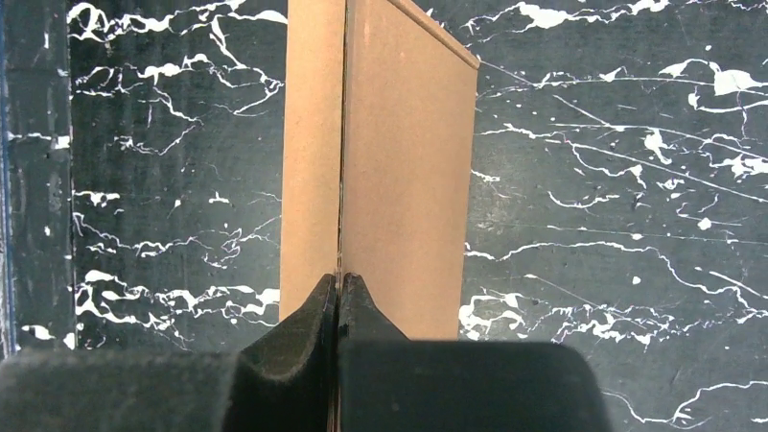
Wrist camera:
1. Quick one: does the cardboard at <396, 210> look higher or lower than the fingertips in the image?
higher
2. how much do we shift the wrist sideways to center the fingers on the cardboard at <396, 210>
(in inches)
right 0.9
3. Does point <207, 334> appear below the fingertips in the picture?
yes
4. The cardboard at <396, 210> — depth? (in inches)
7.1
